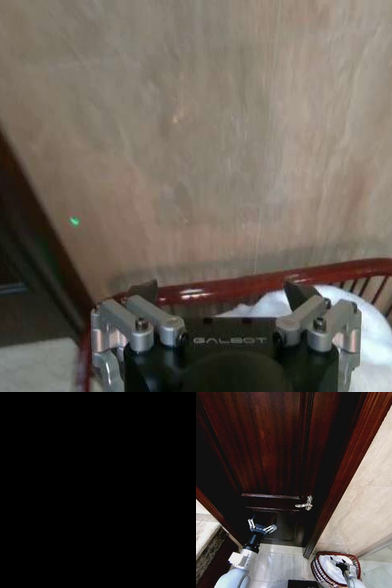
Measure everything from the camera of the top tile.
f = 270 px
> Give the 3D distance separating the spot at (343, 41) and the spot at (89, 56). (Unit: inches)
9 inches.
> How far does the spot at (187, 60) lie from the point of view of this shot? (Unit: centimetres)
24 centimetres.
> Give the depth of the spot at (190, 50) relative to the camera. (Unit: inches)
9 inches.
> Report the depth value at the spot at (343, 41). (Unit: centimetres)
23 centimetres.
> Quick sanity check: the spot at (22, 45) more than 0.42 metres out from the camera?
No.
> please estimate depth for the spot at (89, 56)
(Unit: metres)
0.23 metres.
